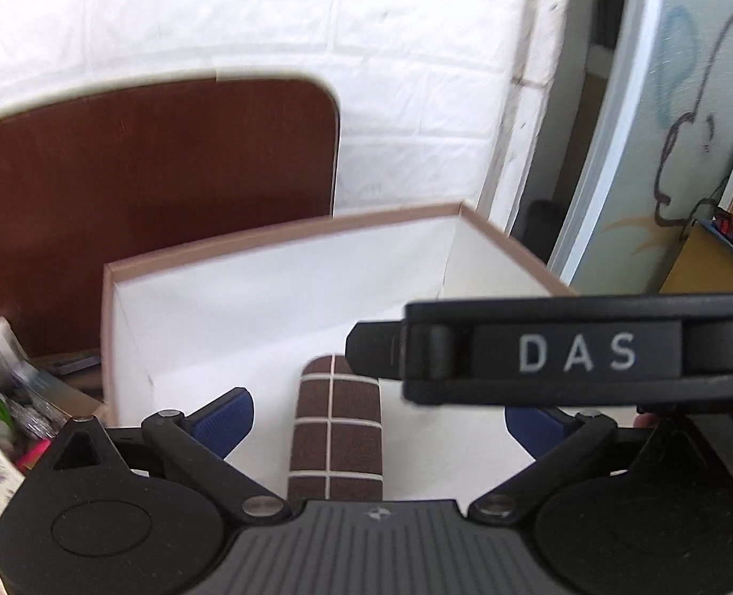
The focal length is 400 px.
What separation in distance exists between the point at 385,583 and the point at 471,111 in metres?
0.41

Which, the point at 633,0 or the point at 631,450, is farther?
the point at 633,0

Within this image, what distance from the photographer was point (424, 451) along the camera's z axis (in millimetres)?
285

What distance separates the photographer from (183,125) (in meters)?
0.23

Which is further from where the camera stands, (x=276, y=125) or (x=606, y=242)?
(x=606, y=242)

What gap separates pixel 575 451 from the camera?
0.242 feet

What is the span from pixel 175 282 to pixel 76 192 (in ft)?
0.34

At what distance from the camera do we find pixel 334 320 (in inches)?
14.23

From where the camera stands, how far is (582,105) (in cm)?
155.2

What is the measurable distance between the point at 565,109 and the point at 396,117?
1668mm

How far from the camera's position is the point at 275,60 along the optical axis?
10.44 inches

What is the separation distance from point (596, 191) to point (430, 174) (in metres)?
0.26

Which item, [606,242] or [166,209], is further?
[606,242]

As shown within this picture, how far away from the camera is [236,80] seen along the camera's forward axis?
0.23 m

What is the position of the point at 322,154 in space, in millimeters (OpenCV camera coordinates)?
(-34, -107, 282)

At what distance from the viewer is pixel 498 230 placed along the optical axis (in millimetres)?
314

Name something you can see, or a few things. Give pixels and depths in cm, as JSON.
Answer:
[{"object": "painted panel", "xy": [677, 121], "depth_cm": 47.1}, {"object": "brown fabric case", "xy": [336, 429], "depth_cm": 24.6}]

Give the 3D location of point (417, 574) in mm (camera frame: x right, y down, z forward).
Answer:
(7, 38, 45)
